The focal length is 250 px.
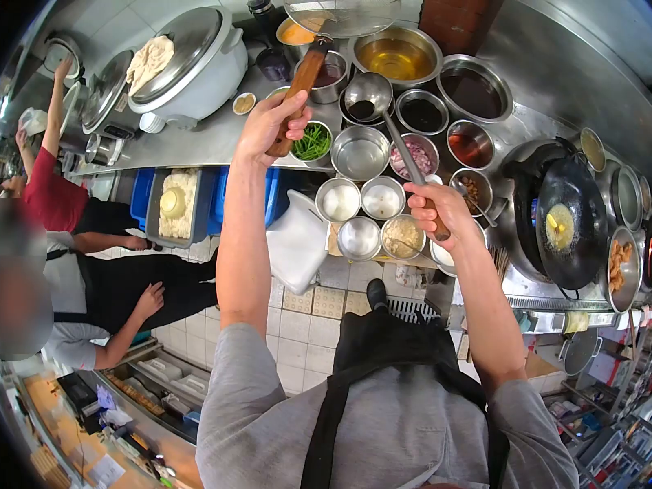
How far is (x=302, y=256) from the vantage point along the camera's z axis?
1049 mm

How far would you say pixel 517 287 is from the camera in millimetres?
710

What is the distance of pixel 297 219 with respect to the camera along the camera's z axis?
107.5 centimetres

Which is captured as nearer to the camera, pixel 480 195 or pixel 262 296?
pixel 262 296

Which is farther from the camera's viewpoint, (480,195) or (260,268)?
(480,195)

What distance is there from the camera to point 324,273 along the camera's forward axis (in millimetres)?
1530

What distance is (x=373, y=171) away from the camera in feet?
2.32

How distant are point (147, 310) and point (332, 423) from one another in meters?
0.84

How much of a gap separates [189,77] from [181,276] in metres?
0.94

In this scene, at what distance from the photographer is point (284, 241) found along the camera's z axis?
41.83 inches

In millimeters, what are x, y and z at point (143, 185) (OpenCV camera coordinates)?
(-1144, -359, 1228)

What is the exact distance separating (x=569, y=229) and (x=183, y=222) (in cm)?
160.6

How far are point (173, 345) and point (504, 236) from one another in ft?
7.34

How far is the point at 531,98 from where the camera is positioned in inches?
26.45

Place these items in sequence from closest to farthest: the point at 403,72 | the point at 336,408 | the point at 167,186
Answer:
the point at 336,408, the point at 403,72, the point at 167,186

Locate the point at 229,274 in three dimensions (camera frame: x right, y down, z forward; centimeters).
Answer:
(-15.3, 4.7, 37.4)

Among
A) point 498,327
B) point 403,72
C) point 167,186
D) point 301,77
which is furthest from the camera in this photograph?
point 167,186

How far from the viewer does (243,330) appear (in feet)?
1.10

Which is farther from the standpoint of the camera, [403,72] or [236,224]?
[403,72]

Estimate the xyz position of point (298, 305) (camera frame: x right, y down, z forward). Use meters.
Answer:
(-0.175, 0.382, 1.535)

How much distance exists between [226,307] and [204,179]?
2.475ft

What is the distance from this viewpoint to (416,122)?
63.2cm

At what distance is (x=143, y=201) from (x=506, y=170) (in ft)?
6.07
